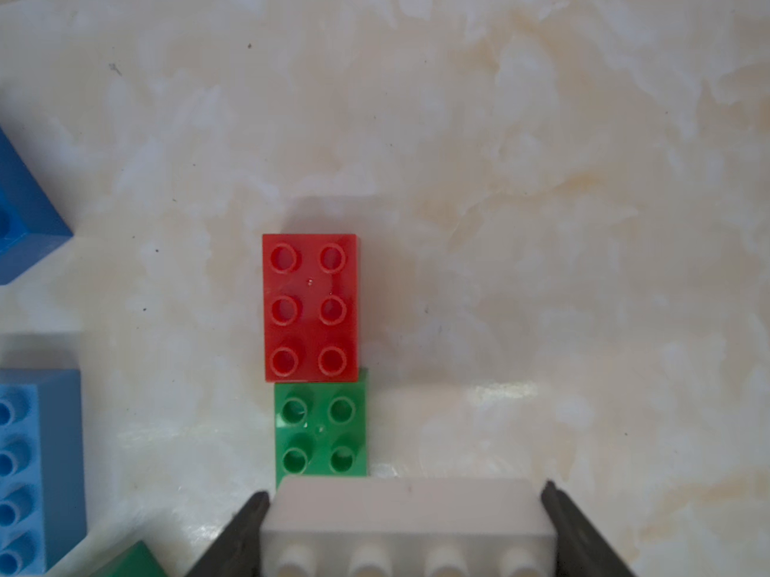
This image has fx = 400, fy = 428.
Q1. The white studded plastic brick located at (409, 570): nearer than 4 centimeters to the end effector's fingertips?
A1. Yes

